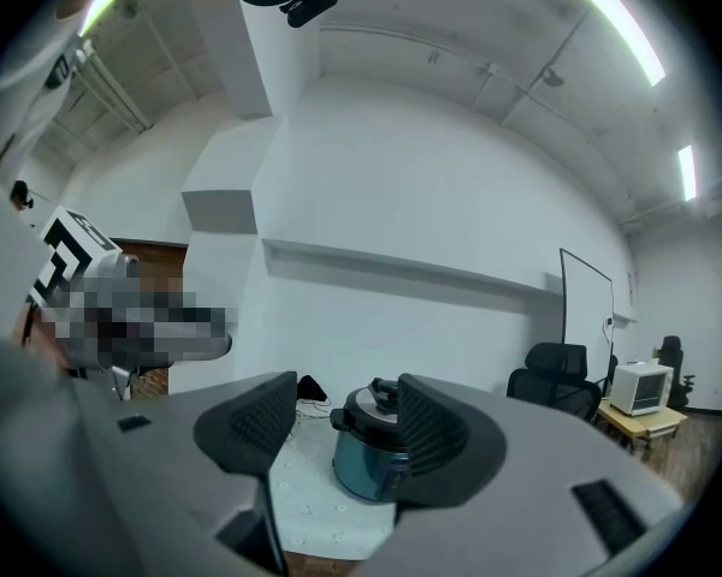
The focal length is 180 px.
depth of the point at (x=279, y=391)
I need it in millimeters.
~75 mm
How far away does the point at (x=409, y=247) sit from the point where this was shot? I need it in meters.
~0.822 m
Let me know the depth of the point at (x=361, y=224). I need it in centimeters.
~81.1 cm
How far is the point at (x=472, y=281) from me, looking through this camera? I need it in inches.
~39.7 in
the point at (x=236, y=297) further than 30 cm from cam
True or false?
True
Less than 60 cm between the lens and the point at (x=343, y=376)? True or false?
False
